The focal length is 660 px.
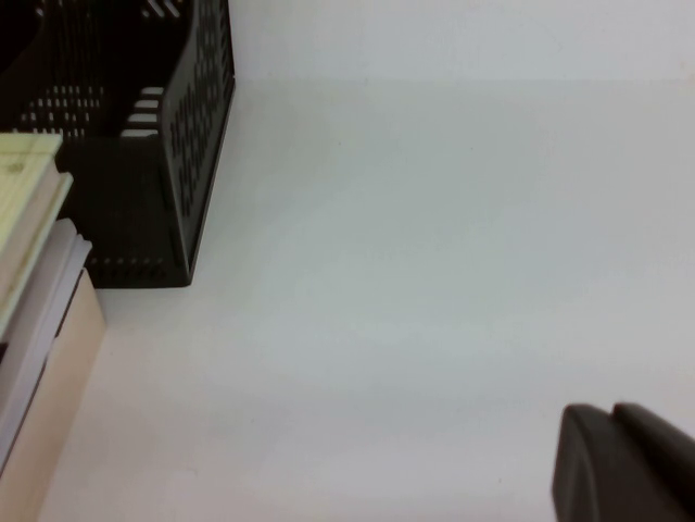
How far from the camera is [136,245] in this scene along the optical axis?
13.58 inches

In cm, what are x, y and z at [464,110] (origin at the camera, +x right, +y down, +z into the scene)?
(9.5, -13.1, 52.6)

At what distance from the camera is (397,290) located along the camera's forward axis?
1.195 feet

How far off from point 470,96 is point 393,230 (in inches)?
7.73

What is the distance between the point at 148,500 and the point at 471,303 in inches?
7.45

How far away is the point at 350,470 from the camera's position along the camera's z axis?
28.0 centimetres

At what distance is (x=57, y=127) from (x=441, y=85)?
0.303m

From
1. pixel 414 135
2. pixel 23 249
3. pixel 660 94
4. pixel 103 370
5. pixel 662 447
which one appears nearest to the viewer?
pixel 662 447

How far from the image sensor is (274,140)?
48.3 centimetres

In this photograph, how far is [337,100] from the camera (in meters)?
0.533

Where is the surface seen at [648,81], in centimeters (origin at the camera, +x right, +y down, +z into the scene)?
(26.3, -16.8, 57.4)

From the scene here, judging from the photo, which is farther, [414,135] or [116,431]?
[414,135]

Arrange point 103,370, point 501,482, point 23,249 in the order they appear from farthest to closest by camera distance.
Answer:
point 103,370 > point 501,482 > point 23,249

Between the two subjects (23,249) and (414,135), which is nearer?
(23,249)

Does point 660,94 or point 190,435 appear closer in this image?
point 190,435

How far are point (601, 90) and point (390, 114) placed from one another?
18.5 cm

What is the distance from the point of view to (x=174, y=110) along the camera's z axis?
1.088 ft

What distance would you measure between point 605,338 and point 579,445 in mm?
255

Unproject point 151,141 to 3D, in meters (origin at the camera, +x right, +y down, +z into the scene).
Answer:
(-0.089, -0.062, 0.307)

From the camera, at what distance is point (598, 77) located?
573 mm

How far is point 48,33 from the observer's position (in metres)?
0.440

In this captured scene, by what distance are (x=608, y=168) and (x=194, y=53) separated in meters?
0.289

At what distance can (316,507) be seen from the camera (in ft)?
0.876
